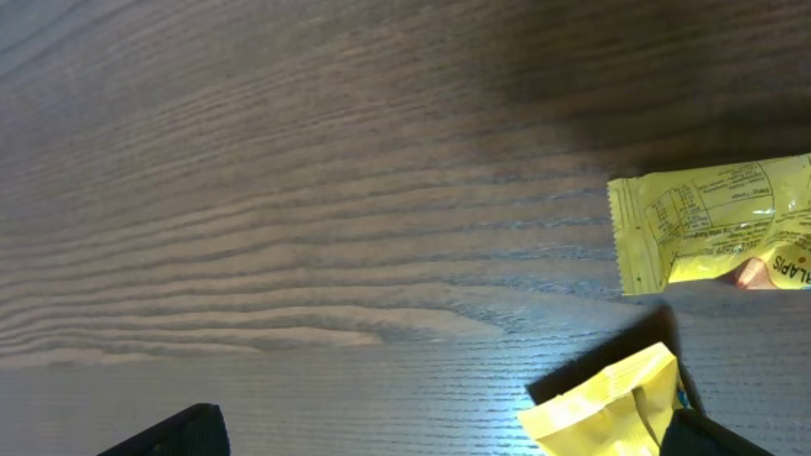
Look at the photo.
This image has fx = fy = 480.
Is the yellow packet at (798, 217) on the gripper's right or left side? Right.
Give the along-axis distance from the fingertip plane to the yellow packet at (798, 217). About 0.063 m.
